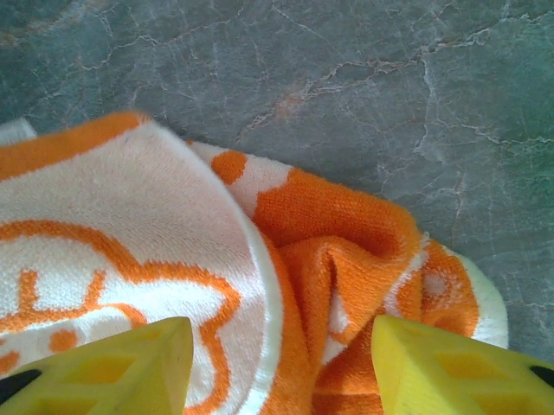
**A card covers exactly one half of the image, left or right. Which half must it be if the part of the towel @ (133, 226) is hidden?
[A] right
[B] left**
B

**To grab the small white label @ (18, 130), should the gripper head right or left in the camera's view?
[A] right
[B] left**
B

